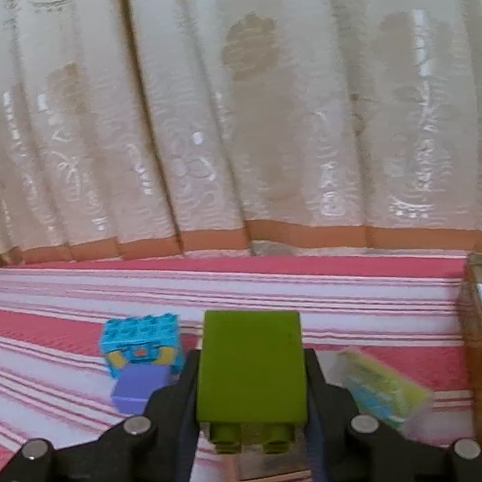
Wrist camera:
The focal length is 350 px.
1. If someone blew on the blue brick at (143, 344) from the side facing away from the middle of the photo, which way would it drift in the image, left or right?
right
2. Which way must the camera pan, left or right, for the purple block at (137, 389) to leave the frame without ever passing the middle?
right
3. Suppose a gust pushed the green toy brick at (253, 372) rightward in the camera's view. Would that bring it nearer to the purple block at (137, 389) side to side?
no
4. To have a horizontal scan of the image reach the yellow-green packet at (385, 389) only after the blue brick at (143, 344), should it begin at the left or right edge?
left
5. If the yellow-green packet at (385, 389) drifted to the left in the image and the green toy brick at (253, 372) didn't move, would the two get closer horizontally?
yes
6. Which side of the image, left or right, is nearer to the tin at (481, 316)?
right
